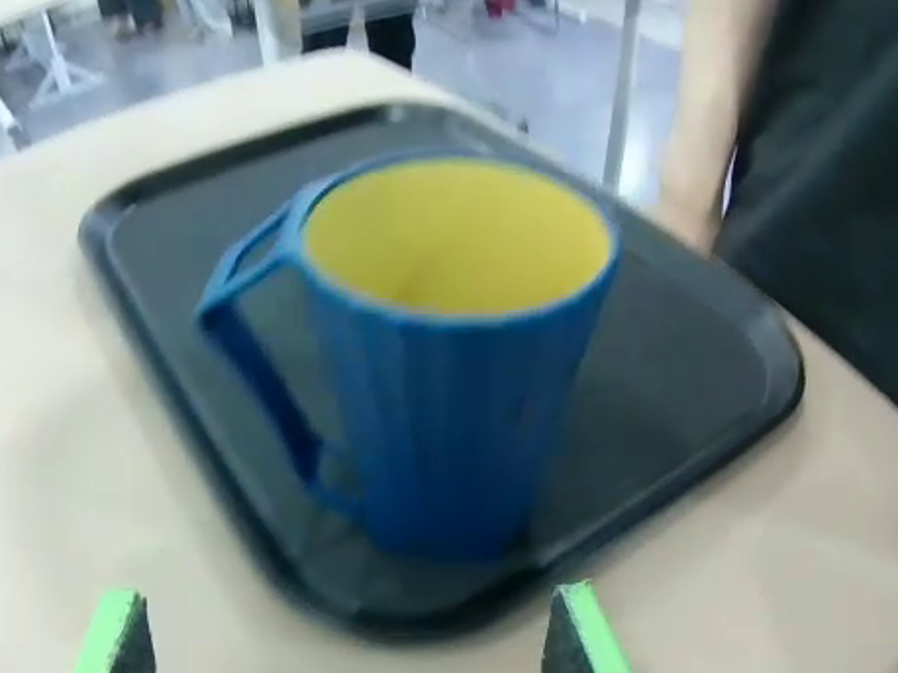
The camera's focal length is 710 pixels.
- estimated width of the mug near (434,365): 99 mm.
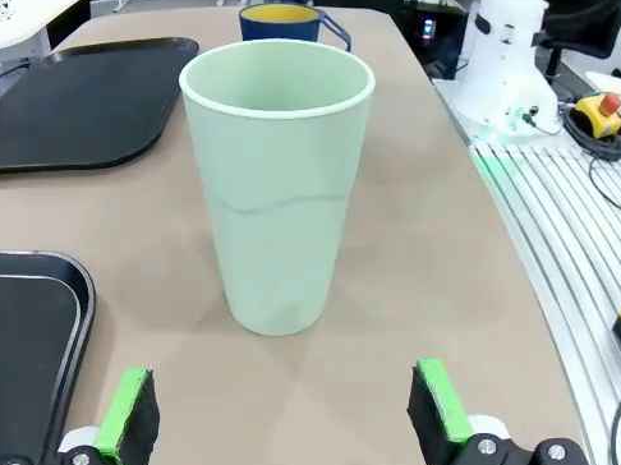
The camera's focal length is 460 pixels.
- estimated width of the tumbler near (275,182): 75 mm.
